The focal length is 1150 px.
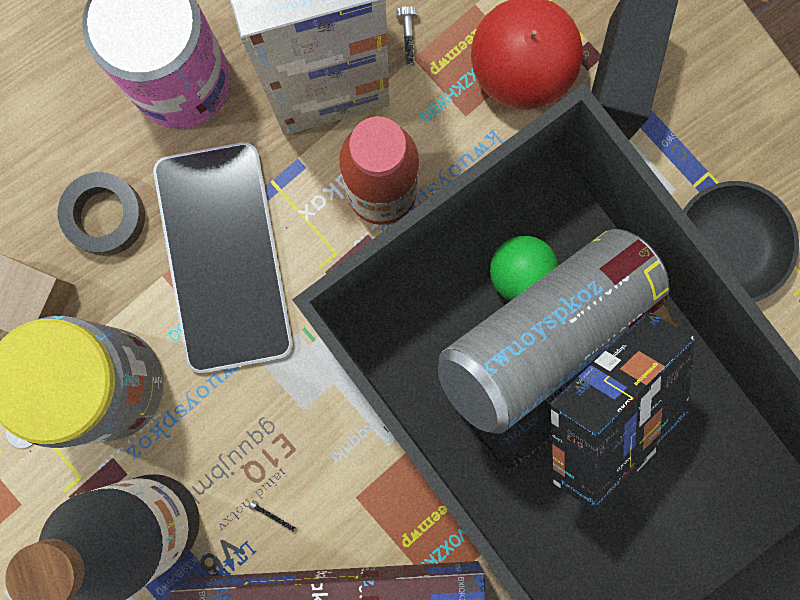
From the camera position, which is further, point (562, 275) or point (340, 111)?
point (340, 111)

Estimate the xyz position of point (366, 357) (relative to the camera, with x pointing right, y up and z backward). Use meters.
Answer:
(-0.021, -0.037, -0.740)

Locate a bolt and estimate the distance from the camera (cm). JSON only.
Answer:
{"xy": [408, 33], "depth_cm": 75.1}

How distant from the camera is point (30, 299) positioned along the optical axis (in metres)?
0.705

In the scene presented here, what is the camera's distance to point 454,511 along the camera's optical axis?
616 mm

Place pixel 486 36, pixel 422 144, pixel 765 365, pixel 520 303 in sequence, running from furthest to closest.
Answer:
pixel 422 144 > pixel 486 36 > pixel 765 365 > pixel 520 303

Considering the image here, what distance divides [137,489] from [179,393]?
110 mm

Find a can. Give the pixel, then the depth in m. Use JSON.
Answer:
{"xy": [552, 330], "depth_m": 0.600}

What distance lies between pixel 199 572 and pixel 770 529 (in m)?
0.363

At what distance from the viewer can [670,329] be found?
2.051 ft

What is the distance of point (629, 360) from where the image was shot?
61.4cm

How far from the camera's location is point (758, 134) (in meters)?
0.756

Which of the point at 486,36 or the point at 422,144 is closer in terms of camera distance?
the point at 486,36

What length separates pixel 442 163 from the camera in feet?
2.474

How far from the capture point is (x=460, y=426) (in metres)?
0.736

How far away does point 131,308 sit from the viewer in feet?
2.447

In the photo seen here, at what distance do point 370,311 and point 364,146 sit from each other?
0.155 metres

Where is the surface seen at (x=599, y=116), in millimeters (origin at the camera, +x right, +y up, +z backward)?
(110, 101, -635)

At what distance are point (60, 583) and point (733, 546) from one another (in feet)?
1.396
